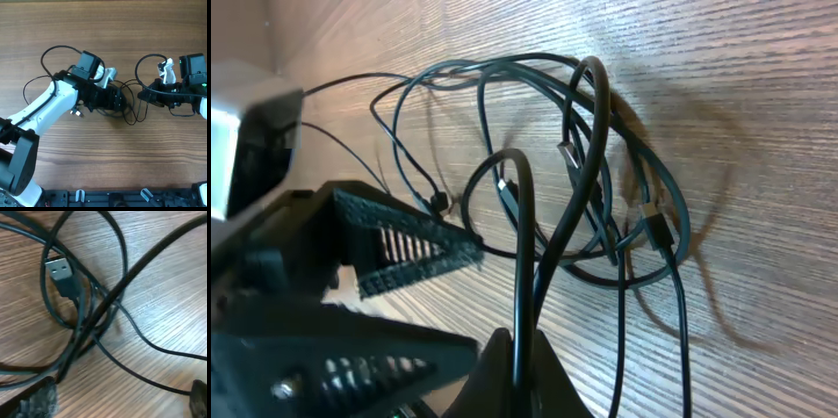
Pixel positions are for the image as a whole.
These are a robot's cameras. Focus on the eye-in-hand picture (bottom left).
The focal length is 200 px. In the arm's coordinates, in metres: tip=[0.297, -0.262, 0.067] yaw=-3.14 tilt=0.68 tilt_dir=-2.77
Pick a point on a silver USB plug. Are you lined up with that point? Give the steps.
Silver USB plug: at (61, 274)
Going straight down, the gripper lands at: (65, 342)
Gap right in the picture ≈ -0.006 m
Gap up in the picture ≈ 0.054 m
Picture right, in the arm's axes = (cos(yaw), sin(yaw)) = (cos(-3.14), sin(-3.14)) = (-1.000, -0.002)
Picture up, in the arm's axes = (-sin(yaw), cos(yaw)) = (0.002, -1.000)
Move = gap right × picture right + gap up × picture up = -0.006 × (-1.000, -0.002) + 0.054 × (0.002, -1.000) = (0.006, -0.054) m
Target = tip + move = (0.297, -0.262) + (0.006, -0.054) = (0.303, -0.316) m
Distance to move = √(0.006² + (-0.054)²) = 0.054 m
Lined up (within 0.02 m)? 0.054 ≥ 0.02, so no
